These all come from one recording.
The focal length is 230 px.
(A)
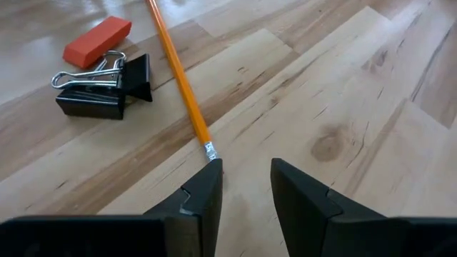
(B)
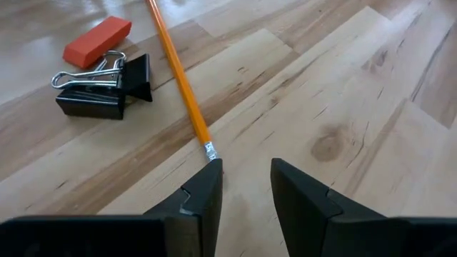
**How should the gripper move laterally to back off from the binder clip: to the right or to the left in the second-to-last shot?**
right

